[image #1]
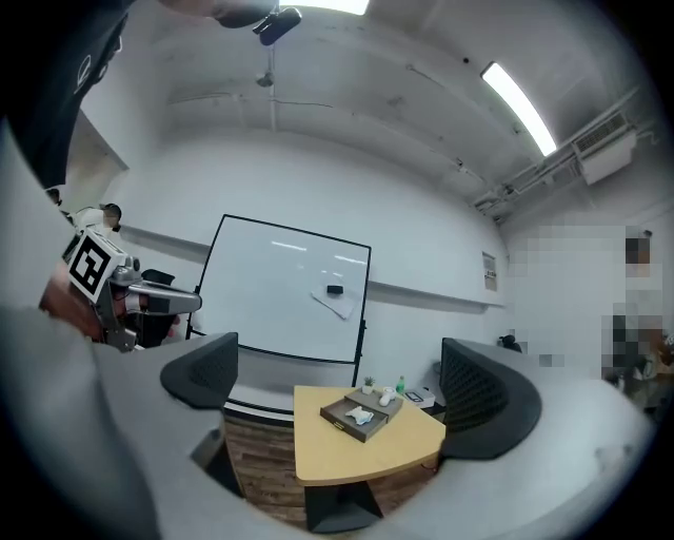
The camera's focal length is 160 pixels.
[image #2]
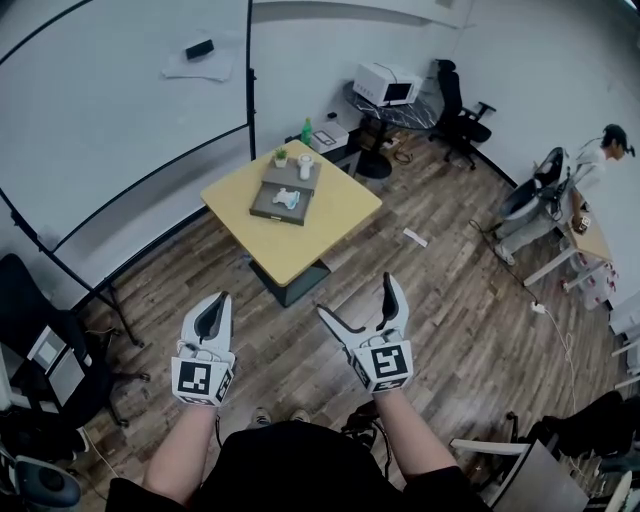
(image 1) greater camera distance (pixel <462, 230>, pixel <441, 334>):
pixel <462, 230>
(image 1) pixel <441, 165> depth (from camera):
1.8 m
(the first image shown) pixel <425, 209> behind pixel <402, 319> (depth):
0.3 m
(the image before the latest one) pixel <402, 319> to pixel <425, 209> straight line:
1.4 m
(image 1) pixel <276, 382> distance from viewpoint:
1.1 m
